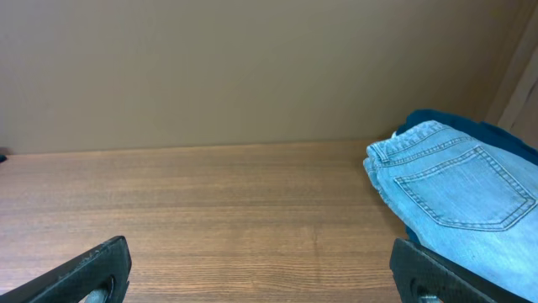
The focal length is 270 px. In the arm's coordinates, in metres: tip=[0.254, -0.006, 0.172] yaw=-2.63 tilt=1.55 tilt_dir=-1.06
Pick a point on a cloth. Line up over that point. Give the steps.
Cloth: at (456, 185)
Spot straight below the gripper: below the image
Offset right in the image ≈ 0.260 m
Offset up in the image ≈ 0.255 m
Image right, in the arm's axes = (cos(yaw), sin(yaw)) = (cos(-2.63), sin(-2.63)) = (-0.872, -0.490)
Image up, in the arm's axes = (-sin(yaw), cos(yaw)) = (0.490, -0.872)
Move = offset right × image right + offset up × image up = 0.260 × (-0.872, -0.490) + 0.255 × (0.490, -0.872) = (-0.102, -0.350) m
Target = tip + move = (0.254, -0.006) + (-0.102, -0.350) = (0.152, -0.356) m
Length of the move = √((-0.102)² + (-0.350)²) = 0.365 m
Lined up before the move (within 0.02 m)? 0.365 ≥ 0.02, so no
